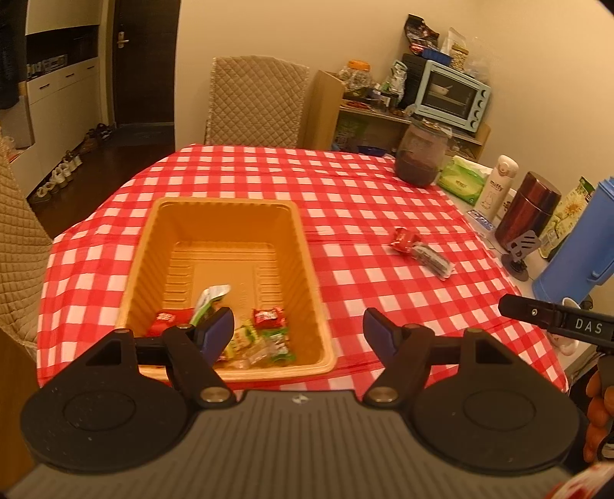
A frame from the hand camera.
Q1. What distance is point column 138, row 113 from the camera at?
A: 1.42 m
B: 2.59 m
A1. B: 2.59 m

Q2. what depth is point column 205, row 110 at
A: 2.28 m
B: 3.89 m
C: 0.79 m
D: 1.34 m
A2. D: 1.34 m

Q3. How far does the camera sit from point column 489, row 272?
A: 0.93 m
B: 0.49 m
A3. B: 0.49 m

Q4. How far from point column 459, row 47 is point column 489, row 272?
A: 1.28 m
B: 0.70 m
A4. A: 1.28 m

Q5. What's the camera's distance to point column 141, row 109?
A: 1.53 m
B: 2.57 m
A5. B: 2.57 m

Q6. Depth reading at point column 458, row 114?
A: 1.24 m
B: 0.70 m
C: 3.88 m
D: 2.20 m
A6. A: 1.24 m

